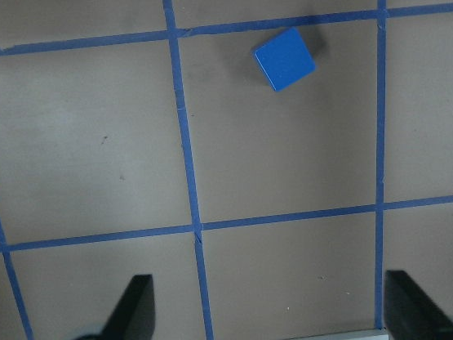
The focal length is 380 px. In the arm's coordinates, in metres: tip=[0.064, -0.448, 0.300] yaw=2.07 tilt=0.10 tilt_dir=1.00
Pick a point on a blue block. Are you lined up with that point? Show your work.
Blue block: pixel (284, 58)
Going straight down, the gripper lands at: (236, 141)
Error right in the picture ~ 0.049 m
Error up in the picture ~ 0.096 m
Picture right, in the arm's axes = (cos(yaw), sin(yaw)) = (cos(2.07), sin(2.07)) = (-0.479, 0.878)
Picture up, in the arm's axes = (-sin(yaw), cos(yaw)) = (-0.878, -0.479)
Move = error right * picture right + error up * picture up = 0.049 * (-0.479, 0.878) + 0.096 * (-0.878, -0.479) = (-0.108, -0.003) m
New position = tip + move = (0.064, -0.448) + (-0.108, -0.003) = (-0.044, -0.451) m
Length of the move = sqrt((-0.108)**2 + (-0.003)**2) = 0.108 m
Lined up (within 0.02 m)? 0.108 >= 0.02, so no
